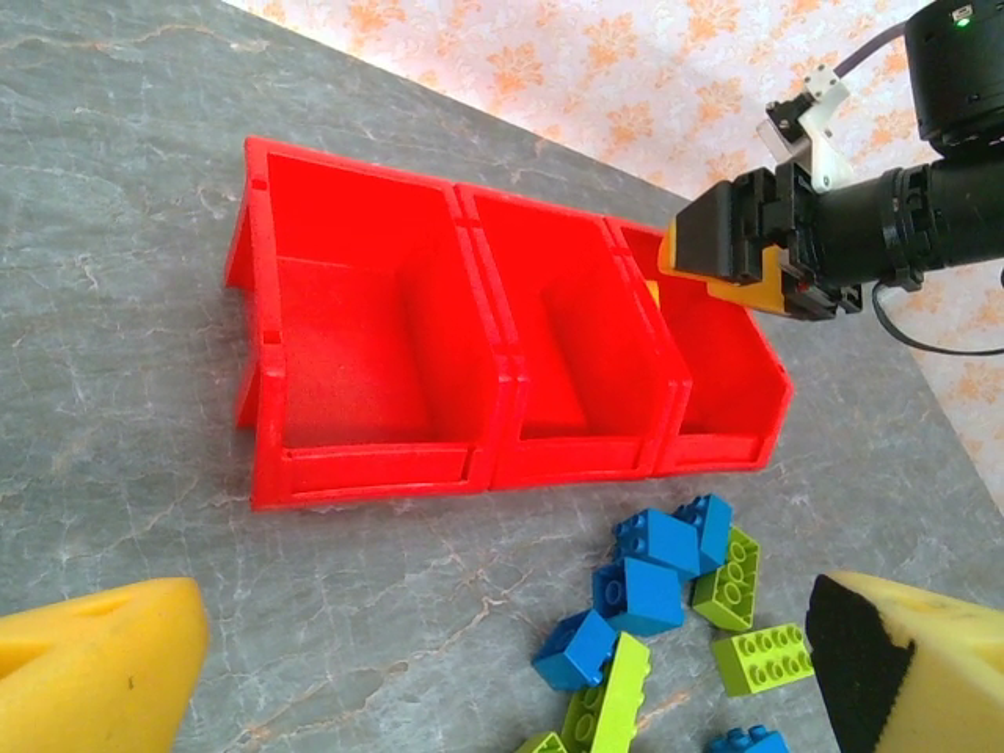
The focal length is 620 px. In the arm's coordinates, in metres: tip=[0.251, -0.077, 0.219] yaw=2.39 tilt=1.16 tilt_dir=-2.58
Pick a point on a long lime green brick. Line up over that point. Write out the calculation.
Long lime green brick: pixel (601, 714)
Where the gripper would land: (237, 743)
Gap right in the image ≈ 0.156 m
Gap up in the image ≈ 0.017 m
Image right, in the arm's axes = (cos(yaw), sin(yaw)) = (cos(2.39), sin(2.39)) = (-0.731, 0.683)
Image up, in the arm's axes = (-sin(yaw), cos(yaw)) = (-0.683, -0.731)
Move = gap right × image right + gap up × image up = 0.156 × (-0.731, 0.683) + 0.017 × (-0.683, -0.731) = (-0.126, 0.094) m
Goal = tip + move = (0.251, -0.077) + (-0.126, 0.094) = (0.125, 0.017) m
Distance to move = √((-0.126)² + 0.094²) = 0.157 m
Lined up already (within 0.02 m)? 0.157 ≥ 0.02, so no
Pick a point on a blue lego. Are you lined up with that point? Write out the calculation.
Blue lego: pixel (570, 659)
Where the gripper would land: (237, 743)
Gap right in the image ≈ 0.141 m
Gap up in the image ≈ 0.040 m
Image right, in the arm's axes = (cos(yaw), sin(yaw)) = (cos(2.39), sin(2.39)) = (-0.731, 0.683)
Image up, in the arm's axes = (-sin(yaw), cos(yaw)) = (-0.683, -0.731)
Move = gap right × image right + gap up × image up = 0.141 × (-0.731, 0.683) + 0.040 × (-0.683, -0.731) = (-0.130, 0.067) m
Goal = tip + move = (0.251, -0.077) + (-0.130, 0.067) = (0.121, -0.010) m
Distance to move = √((-0.130)² + 0.067²) = 0.146 m
Lined up (within 0.02 m)? 0.146 ≥ 0.02, so no
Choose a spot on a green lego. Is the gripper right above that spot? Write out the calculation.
Green lego: pixel (723, 596)
Where the gripper would land: (237, 743)
Gap right in the image ≈ 0.266 m
Gap up in the image ≈ 0.090 m
Image right, in the arm's axes = (cos(yaw), sin(yaw)) = (cos(2.39), sin(2.39)) = (-0.731, 0.683)
Image up, in the arm's axes = (-sin(yaw), cos(yaw)) = (-0.683, -0.731)
Move = gap right × image right + gap up × image up = 0.266 × (-0.731, 0.683) + 0.090 × (-0.683, -0.731) = (-0.256, 0.116) m
Goal = tip + move = (0.251, -0.077) + (-0.256, 0.116) = (-0.005, 0.039) m
Distance to move = √((-0.256)² + 0.116²) = 0.281 m
Lined up (within 0.02 m)? 0.281 ≥ 0.02, so no
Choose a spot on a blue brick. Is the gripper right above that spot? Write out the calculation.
Blue brick: pixel (653, 537)
Where the gripper would land: (237, 743)
Gap right in the image ≈ 0.204 m
Gap up in the image ≈ 0.113 m
Image right, in the arm's axes = (cos(yaw), sin(yaw)) = (cos(2.39), sin(2.39)) = (-0.731, 0.683)
Image up, in the arm's axes = (-sin(yaw), cos(yaw)) = (-0.683, -0.731)
Move = gap right × image right + gap up × image up = 0.204 × (-0.731, 0.683) + 0.113 × (-0.683, -0.731) = (-0.226, 0.057) m
Goal = tip + move = (0.251, -0.077) + (-0.226, 0.057) = (0.025, -0.020) m
Distance to move = √((-0.226)² + 0.057²) = 0.233 m
Lined up (within 0.02 m)? 0.233 ≥ 0.02, so no
